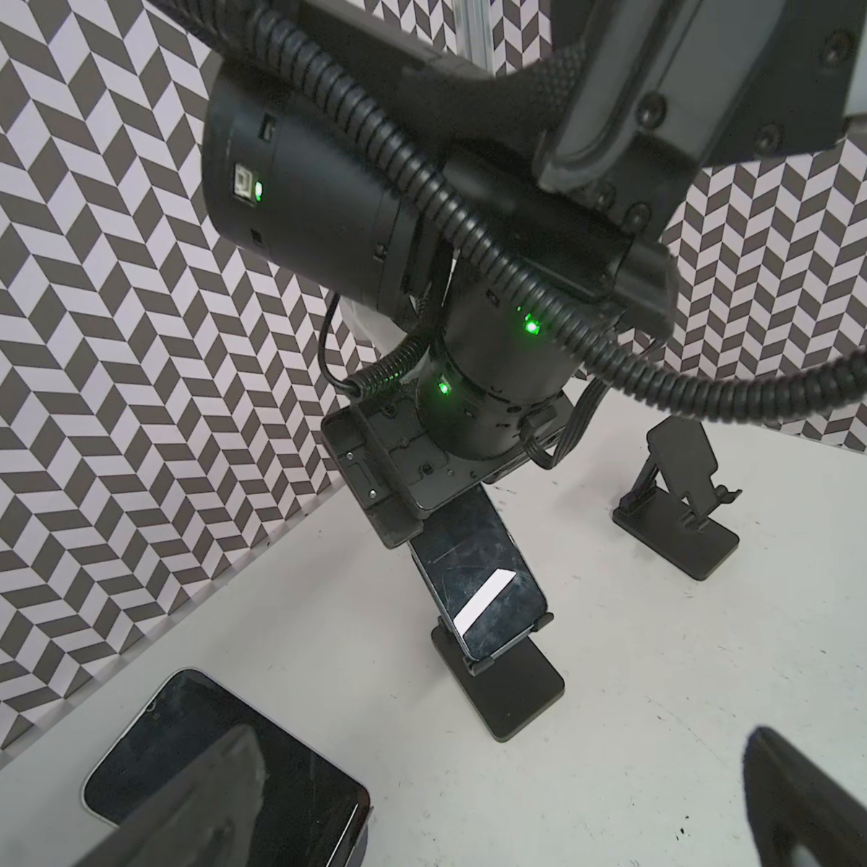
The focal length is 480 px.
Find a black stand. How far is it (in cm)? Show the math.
Position in the image: (668, 522)
Endpoints: (650, 547), (714, 458)
Size in pixels = √((714 - 650)² + (547 - 458)²) = 110 px
Physical size ≈ 10.5 cm
Distance from the camera = focal length · physical size / size in pixels = 480 · 10.5 / 110 = 45.8 cm
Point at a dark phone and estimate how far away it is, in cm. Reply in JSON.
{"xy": [317, 805], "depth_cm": 29.2}
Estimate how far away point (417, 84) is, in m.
0.124
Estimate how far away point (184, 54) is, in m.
0.381
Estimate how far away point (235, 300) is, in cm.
47.3
